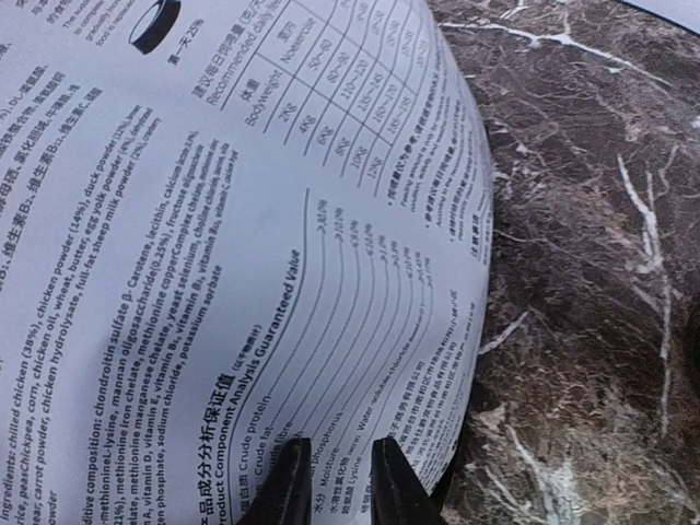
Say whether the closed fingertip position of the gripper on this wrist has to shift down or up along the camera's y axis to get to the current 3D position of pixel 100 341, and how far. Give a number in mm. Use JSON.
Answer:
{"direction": "up", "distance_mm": 37}

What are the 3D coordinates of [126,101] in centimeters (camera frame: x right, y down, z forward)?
(-4.9, -3.7, 7.2)

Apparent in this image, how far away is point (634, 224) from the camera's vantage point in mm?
173

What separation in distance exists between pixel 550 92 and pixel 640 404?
22.1 cm

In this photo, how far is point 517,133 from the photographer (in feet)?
0.770

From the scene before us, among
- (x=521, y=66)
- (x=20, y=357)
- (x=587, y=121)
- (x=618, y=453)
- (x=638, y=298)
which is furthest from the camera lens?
(x=521, y=66)

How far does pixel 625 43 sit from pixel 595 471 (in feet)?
1.024

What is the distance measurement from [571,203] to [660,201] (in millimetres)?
60

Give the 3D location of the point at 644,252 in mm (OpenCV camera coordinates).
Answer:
(174, -6, 165)

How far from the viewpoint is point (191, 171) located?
78mm

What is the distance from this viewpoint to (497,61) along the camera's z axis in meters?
0.267

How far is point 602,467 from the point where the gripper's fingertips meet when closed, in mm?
151

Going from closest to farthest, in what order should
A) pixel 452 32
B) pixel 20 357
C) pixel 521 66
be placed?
pixel 20 357 → pixel 521 66 → pixel 452 32

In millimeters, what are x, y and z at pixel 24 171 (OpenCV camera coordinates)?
(-62, -18, 54)

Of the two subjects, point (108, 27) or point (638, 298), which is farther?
point (638, 298)

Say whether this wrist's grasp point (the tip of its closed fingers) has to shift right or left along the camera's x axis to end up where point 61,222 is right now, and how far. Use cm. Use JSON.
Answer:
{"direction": "left", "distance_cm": 5.4}

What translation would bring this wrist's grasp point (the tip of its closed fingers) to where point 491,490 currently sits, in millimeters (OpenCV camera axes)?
(81, 70, 71)

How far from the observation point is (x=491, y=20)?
0.947 feet

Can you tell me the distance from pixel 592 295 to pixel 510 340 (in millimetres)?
54

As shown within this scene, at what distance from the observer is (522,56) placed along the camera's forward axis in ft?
0.840

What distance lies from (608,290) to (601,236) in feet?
0.108

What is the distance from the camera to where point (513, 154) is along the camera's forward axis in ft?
0.760

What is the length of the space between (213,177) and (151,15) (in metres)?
0.049

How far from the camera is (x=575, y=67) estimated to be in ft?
0.742

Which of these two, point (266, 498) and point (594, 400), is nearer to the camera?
point (266, 498)

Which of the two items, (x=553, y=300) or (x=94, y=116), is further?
(x=553, y=300)

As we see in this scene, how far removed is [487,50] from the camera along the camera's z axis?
276mm
